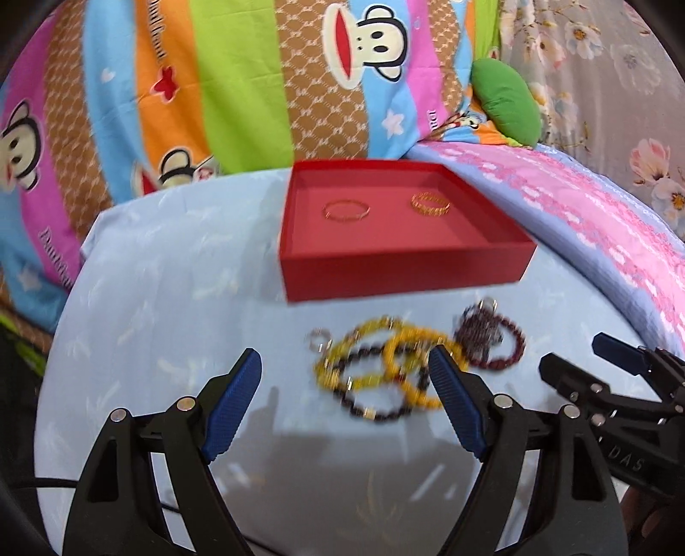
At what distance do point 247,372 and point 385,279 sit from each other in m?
0.140

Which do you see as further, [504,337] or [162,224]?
[162,224]

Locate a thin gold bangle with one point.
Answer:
(346,211)

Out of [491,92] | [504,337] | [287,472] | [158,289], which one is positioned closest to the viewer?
[287,472]

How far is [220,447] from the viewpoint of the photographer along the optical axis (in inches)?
2.49

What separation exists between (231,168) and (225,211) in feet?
0.350

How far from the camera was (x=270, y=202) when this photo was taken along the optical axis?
14.20 inches

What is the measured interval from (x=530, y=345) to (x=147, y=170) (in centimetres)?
57.9

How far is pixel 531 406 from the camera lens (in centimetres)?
14.0

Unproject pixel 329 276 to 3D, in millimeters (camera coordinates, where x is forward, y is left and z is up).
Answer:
(200, 10, 1)

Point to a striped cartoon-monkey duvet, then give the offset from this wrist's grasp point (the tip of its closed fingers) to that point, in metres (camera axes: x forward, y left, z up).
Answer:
[214, 86], offset (0.164, 0.200, 0.334)

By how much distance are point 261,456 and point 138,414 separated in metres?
0.101

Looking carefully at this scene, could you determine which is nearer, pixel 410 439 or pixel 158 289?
pixel 410 439

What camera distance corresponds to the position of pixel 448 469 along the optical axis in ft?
0.385

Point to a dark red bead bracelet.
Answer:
[492,342]

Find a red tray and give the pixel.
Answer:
[403,265]

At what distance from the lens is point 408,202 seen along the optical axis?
36.5 cm

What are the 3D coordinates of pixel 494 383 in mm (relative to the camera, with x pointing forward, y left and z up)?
(159, -111, -78)

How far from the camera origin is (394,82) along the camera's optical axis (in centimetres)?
39.7

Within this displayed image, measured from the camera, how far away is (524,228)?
0.330m

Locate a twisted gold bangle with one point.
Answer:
[430,202]

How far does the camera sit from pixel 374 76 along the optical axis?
0.379 m
